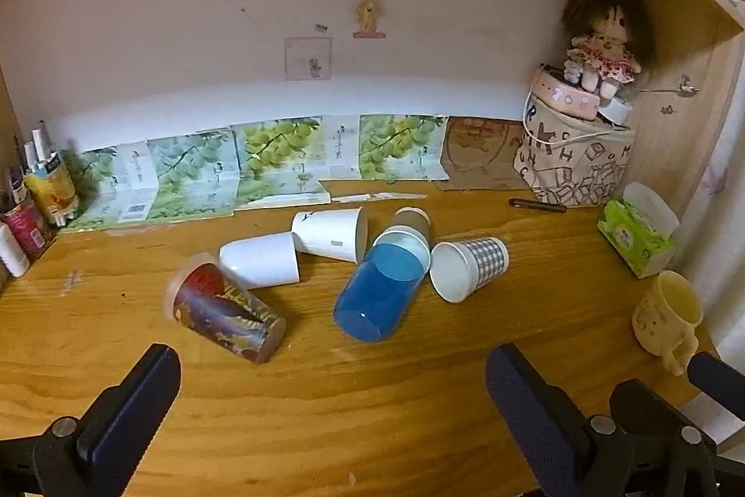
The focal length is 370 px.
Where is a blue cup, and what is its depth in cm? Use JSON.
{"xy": [373, 302], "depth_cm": 36.8}
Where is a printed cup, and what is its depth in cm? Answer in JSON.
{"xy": [203, 299], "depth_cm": 34.4}
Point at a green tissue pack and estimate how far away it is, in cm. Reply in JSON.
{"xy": [645, 248], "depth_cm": 40.6}
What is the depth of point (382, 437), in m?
0.308
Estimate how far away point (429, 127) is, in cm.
60.2
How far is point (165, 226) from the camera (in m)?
0.539
